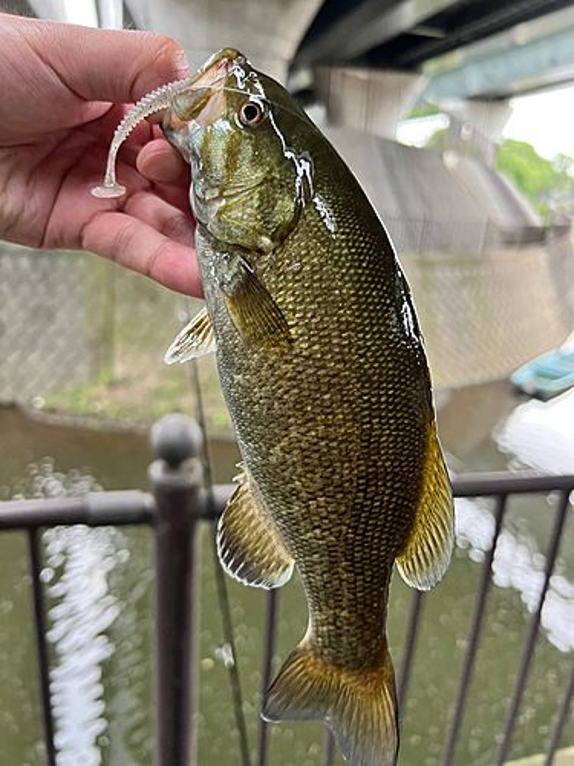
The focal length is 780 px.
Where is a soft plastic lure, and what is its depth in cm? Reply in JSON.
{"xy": [161, 101], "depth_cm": 27.8}
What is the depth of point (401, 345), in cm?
27.3
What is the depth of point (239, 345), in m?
0.276
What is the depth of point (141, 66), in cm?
30.9
